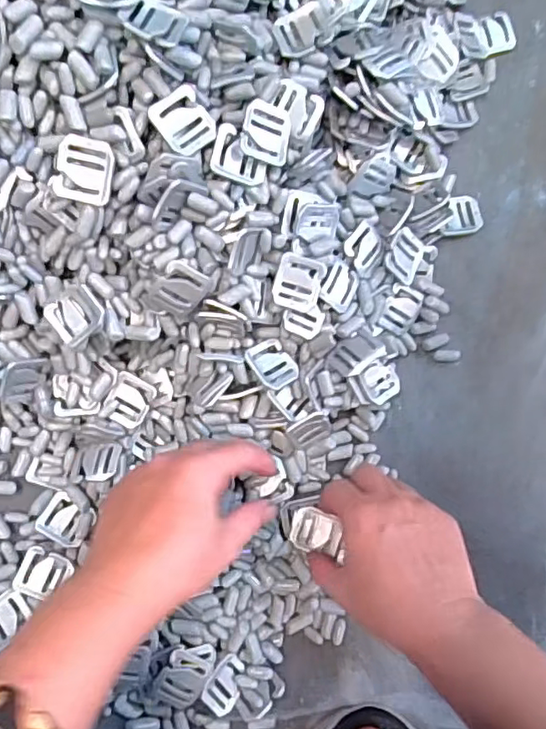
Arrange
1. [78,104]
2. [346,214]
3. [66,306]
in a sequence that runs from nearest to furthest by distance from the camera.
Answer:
1. [78,104]
2. [66,306]
3. [346,214]

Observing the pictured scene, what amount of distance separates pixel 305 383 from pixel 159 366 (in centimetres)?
10.3

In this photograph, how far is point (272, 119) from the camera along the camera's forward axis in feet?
1.159

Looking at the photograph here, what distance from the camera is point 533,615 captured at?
15.54 inches

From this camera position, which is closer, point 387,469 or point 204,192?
point 204,192

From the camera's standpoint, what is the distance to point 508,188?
437mm

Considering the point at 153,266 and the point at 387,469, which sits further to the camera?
the point at 387,469

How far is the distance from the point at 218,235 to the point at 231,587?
0.784 ft

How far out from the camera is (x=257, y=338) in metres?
0.400

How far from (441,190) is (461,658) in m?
0.306

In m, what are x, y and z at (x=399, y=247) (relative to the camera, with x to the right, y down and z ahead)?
(0.089, -0.082, 0.410)

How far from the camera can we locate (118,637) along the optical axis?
0.897ft

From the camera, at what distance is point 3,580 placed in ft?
1.296

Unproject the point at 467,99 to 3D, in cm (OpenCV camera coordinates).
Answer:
(14.8, -20.1, 44.4)

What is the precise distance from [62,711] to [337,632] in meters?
0.220

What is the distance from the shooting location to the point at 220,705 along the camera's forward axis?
0.394 m

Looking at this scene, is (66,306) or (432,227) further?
(432,227)

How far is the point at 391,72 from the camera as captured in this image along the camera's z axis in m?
0.366

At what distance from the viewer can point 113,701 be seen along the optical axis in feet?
1.300

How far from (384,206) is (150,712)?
387 millimetres

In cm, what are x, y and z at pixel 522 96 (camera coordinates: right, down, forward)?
(19.0, -20.4, 44.6)

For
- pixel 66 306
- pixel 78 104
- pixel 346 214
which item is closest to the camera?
pixel 78 104

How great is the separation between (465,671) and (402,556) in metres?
0.062
